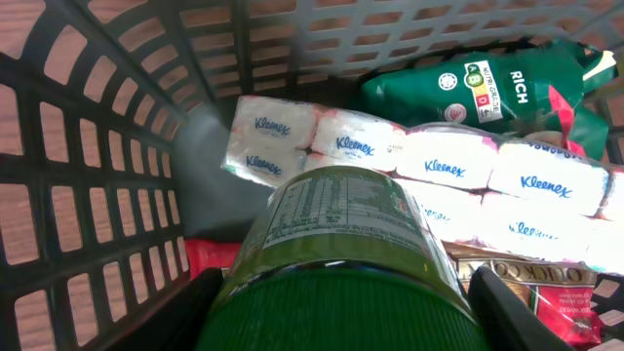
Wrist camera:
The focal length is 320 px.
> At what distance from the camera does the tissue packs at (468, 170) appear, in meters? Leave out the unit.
0.178
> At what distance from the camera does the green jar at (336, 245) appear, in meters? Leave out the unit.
0.071
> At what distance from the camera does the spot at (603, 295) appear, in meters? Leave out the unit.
0.261
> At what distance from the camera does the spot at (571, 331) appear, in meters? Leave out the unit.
0.209
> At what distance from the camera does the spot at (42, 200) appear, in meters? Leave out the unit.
0.110
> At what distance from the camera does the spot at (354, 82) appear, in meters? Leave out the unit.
0.264
